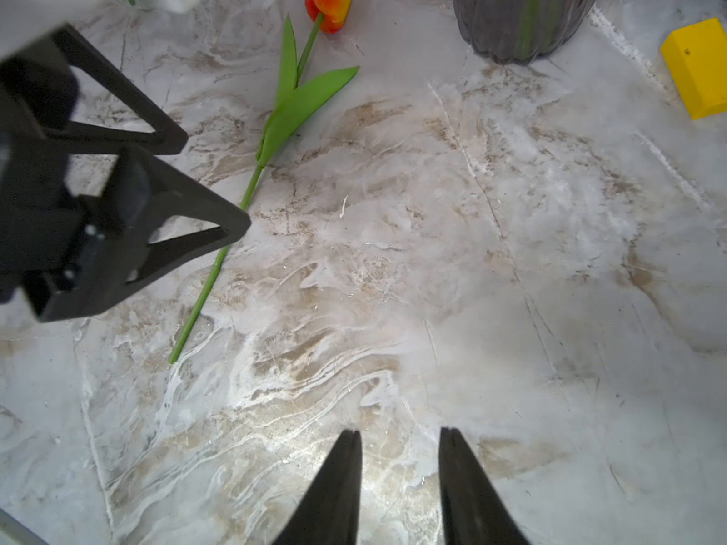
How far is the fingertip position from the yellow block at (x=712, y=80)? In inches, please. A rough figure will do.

11 inches

